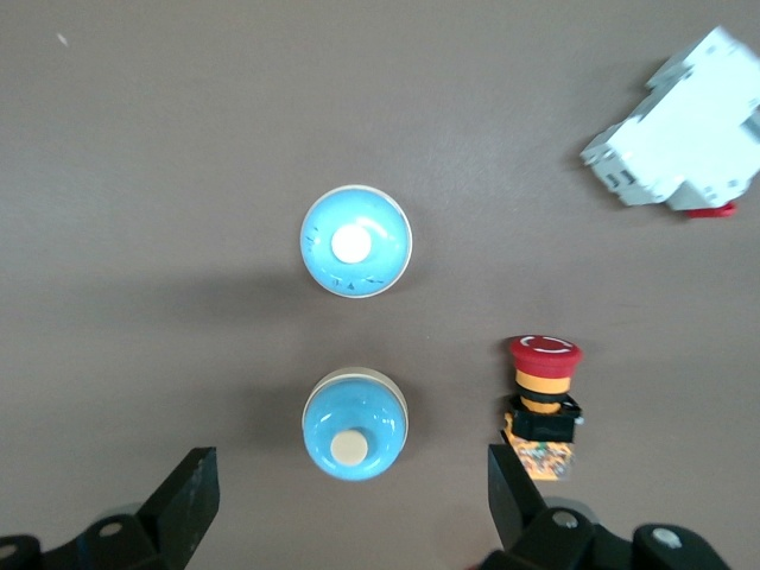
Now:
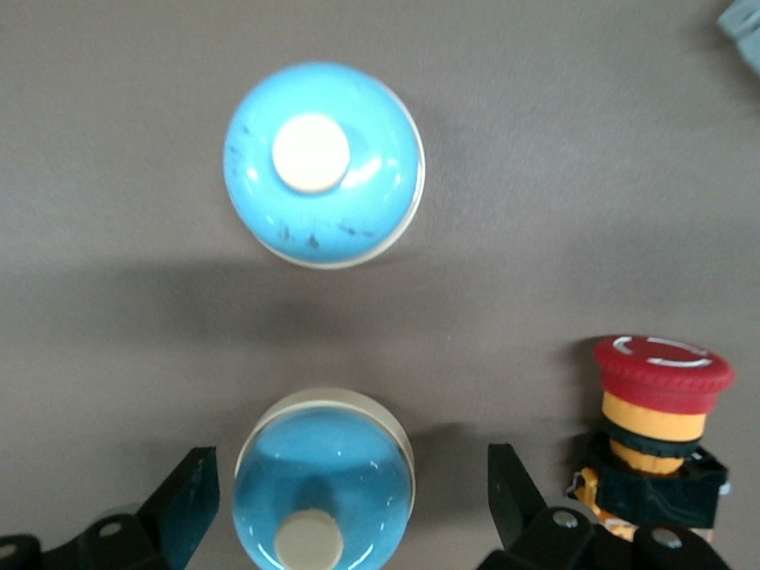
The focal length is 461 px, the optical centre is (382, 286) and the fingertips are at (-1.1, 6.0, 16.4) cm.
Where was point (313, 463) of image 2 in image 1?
[350, 407]
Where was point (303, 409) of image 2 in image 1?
[344, 378]
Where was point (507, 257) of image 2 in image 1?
[461, 289]
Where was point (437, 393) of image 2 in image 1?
[421, 370]
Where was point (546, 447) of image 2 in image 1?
[487, 403]
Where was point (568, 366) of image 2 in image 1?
[497, 354]
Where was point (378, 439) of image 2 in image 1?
[386, 395]
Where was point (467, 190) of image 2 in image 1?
[437, 250]
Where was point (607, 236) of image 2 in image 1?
[520, 277]
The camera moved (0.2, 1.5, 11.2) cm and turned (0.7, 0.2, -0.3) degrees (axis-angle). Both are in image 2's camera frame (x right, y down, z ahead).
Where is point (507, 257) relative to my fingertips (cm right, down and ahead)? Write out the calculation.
In image 1: (461, 289)
Lens distortion: small
With the camera's turn undone = (461, 289) rotated by (-0.7, -0.2, 0.3) degrees = (459, 295)
Parallax in x = 459 − 507 = -48 px
Pixels from centre = 459 − 382 = 77 px
Depth = (focal length × move right − pixels from centre × move ahead) ÷ parallax = (461 × 0.2 − 77 × 11.2) ÷ (-48) = (92.2 − 862.4) ÷ (-48) = -770.2 ÷ (-48) = 16.0 cm
Right of the camera = (x − centre x) × depth ÷ focal length = (507 − 382) × 16.0 ÷ 461 = 4.3 cm
Down from the camera = (y − centre y) × depth ÷ focal length = (257 − 286) × 16.0 ÷ 461 = -1.0 cm
From the fingertips = (right, down, depth) − fingertips = (4.3, -1.0, 16.0) − (-1.1, 6.0, 16.4) = (5.4, -7.0, -0.4) cm
Would closing now pinch that exact spot? no
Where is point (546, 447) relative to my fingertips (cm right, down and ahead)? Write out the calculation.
In image 1: (487, 403)
Lens distortion: small
With the camera's turn undone = (487, 403) rotated by (-0.7, -0.2, 0.3) degrees = (485, 409)
Parallax in x = 485 − 546 = -61 px
Pixels from centre = 485 − 382 = 103 px
Depth = (focal length × move right − pixels from centre × move ahead) ÷ parallax = (461 × 0.2 − 103 × 11.2) ÷ (-61) = (92.2 − 1153.6) ÷ (-61) = -1061.4 ÷ (-61) = 17.4 cm
Right of the camera = (x − centre x) × depth ÷ focal length = (546 − 382) × 17.4 ÷ 461 = 6.2 cm
Down from the camera = (y − centre y) × depth ÷ focal length = (447 − 286) × 17.4 ÷ 461 = 6.1 cm
From the fingertips = (right, down, depth) − fingertips = (6.2, 6.1, 17.4) − (-1.1, 6.0, 16.4) = (7.3, 0.1, 1.0) cm
Would closing now pinch that exact spot? no
